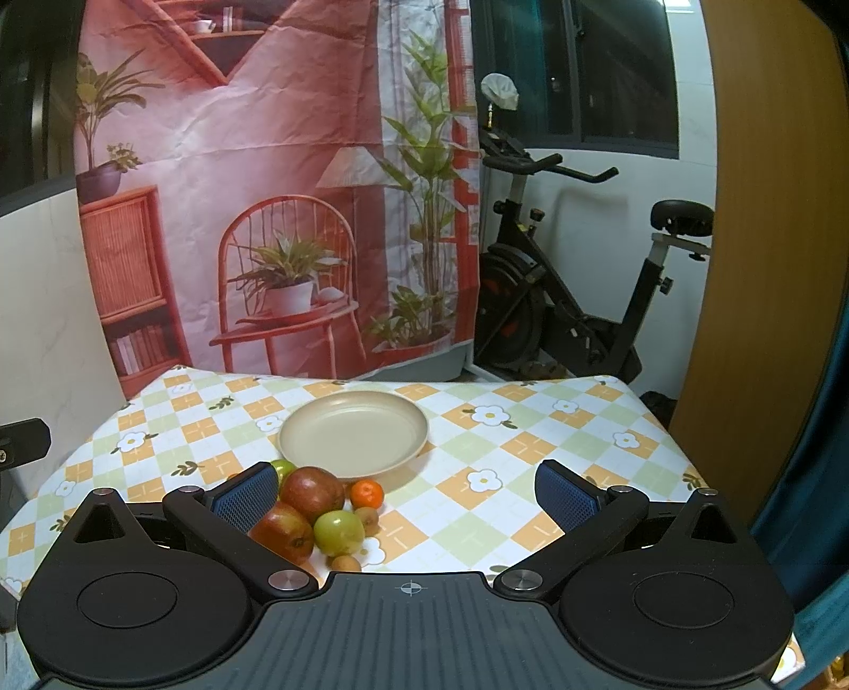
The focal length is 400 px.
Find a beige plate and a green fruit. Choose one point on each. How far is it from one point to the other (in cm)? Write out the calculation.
Beige plate: pixel (355, 434), depth ≈ 52.7 cm
Green fruit: pixel (340, 533), depth ≈ 33.3 cm
Gap across the image ≈ 6.0 cm
Depth gap = 52.7 - 33.3 = 19.4 cm
Total distance = √(gap across the image² + depth gap²) = √(6.0² + 19.4²) = 20.3 cm
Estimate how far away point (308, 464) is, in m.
0.470
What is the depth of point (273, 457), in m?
0.493
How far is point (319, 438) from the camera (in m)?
0.521
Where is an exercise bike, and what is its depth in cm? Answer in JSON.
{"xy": [529, 312], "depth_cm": 140.3}
